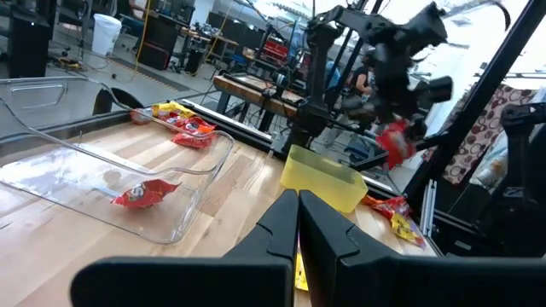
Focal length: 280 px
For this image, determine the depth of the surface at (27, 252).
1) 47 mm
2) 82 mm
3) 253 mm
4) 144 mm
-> 3
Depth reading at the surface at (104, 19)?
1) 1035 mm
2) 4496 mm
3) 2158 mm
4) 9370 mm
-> 2
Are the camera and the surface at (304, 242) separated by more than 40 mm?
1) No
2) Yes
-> 2
